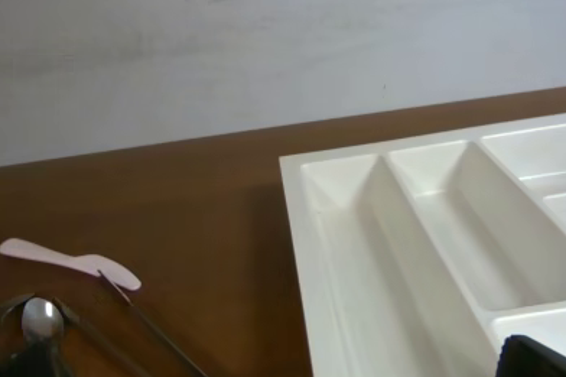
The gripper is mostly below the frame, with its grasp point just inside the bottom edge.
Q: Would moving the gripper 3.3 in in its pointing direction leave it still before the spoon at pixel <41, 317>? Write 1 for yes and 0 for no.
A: 1
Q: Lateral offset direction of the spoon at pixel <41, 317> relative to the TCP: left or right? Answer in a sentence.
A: The spoon at pixel <41, 317> lies to the gripper's left.
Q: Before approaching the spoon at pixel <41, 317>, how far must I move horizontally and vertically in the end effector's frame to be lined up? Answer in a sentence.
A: Aligning the claw with the spoon at pixel <41, 317> in the end effector's frame takes 6.9 in to the left and 6.2 in down.
